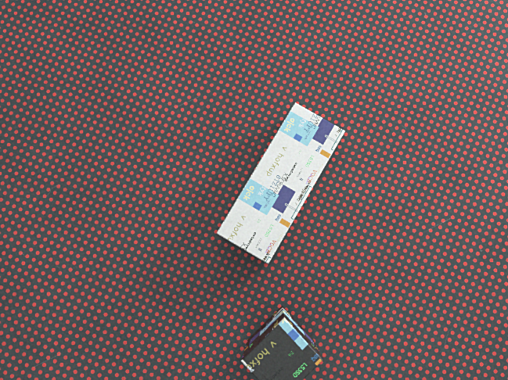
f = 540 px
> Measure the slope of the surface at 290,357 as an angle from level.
about 0°
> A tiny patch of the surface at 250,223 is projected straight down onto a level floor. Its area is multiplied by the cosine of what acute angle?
about 0°
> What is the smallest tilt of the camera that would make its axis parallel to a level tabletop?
about 83°
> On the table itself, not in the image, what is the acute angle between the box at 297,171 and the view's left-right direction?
about 59°
